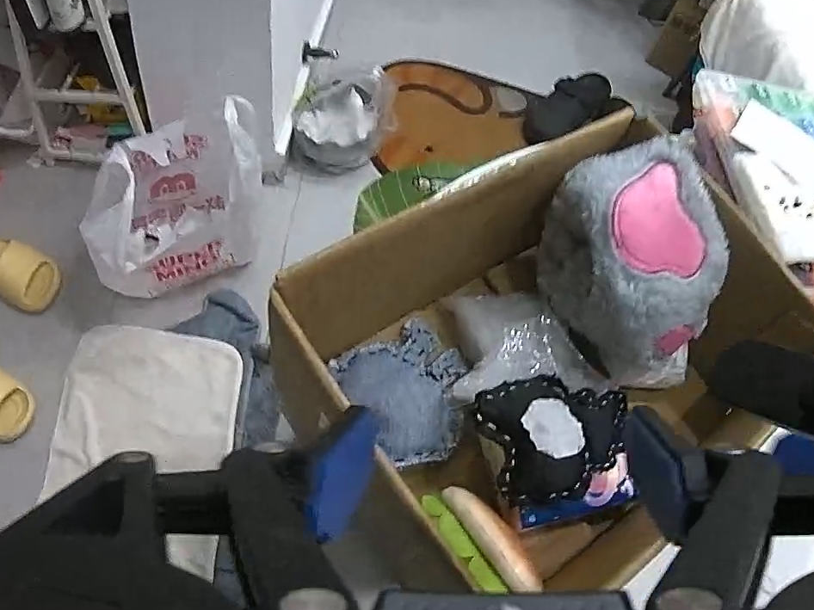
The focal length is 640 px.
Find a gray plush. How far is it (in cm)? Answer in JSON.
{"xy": [635, 251], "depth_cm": 25.5}
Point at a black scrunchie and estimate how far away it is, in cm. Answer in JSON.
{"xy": [553, 449], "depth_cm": 25.1}
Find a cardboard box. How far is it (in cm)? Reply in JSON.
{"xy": [373, 286], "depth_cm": 26.5}
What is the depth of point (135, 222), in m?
0.843
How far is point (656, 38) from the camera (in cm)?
177.5
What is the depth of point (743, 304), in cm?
30.5
